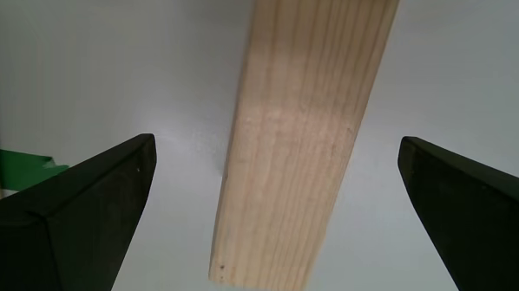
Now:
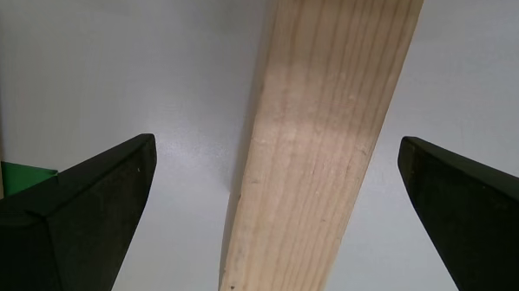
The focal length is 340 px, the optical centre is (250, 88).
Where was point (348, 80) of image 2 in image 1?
[332, 57]
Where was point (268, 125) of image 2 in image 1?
[253, 103]
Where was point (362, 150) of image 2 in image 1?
[347, 127]
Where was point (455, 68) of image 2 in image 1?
[446, 51]
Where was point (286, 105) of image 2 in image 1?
[271, 83]
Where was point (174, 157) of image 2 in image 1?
[168, 143]
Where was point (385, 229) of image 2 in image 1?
[379, 212]
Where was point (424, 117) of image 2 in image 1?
[416, 100]
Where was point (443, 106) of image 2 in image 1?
[434, 89]
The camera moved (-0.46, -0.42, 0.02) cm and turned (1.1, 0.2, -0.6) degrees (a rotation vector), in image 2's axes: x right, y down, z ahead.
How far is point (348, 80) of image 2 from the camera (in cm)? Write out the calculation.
Same point in image 1: (332, 57)
Lens distortion: small
With the camera's turn undone = (332, 57) rotated by (-1.1, -0.2, 0.6) degrees = (331, 64)
Shift in x = 331 - 348 = -17 px
Pixels from centre = 331 - 250 = 81 px
Depth = (focal length × move right - pixels from centre × move ahead) / shift = (340 × (-0.46) - 81 × 0.02) / (-17) = (-156.4 - 1.62) / (-17) = -158.02 / (-17) = 9.3 cm
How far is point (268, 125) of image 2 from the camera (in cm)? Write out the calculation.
Same point in image 1: (253, 103)
Lens distortion: small
With the camera's turn undone = (253, 103) rotated by (-1.1, -0.2, 0.6) degrees = (252, 110)
Shift in x = 252 - 268 = -16 px
Pixels from centre = 252 - 250 = 2 px
Depth = (focal length × move right - pixels from centre × move ahead) / shift = (340 × (-0.46) - 2 × 0.02) / (-16) = (-156.4 - 0.04) / (-16) = -156.44 / (-16) = 9.8 cm
